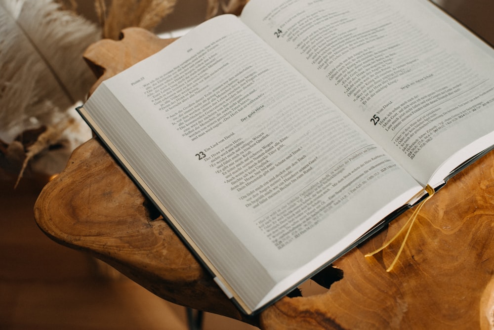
### Any idea how far the book page seen at column 254, row 153 is from the dried leaf seen at column 45, row 142?
Options: 26.3 centimetres | 53.2 centimetres
26.3 centimetres

### Please report the distance between the lens and the spot at column 272, row 188.
Options: 36.3 centimetres | 70.6 centimetres | 18.7 centimetres | 137.2 centimetres
36.3 centimetres

### Distance from camera to the dried leaf seen at column 45, row 142: does it exceed 100 centimetres?
Options: Yes | No
No

### In this picture, how far from the camera is the book page seen at column 254, row 153?
Options: 70.7 centimetres | 132.9 centimetres | 37.6 centimetres | 249.8 centimetres
37.6 centimetres

### What's the straight distance from the yellow ribbon bookmark seen at column 409, row 228 over to the spot at column 126, row 89?
Options: 20.2 centimetres | 9.3 centimetres | 4.3 centimetres
20.2 centimetres

### What distance separates the yellow ribbon bookmark seen at column 409, row 228 from the camera?
Options: 37.4 centimetres | 79.8 centimetres
37.4 centimetres

### Quick one: depth of the spot at column 164, row 131?
Options: 122.7 centimetres | 38.6 centimetres | 68.8 centimetres
38.6 centimetres

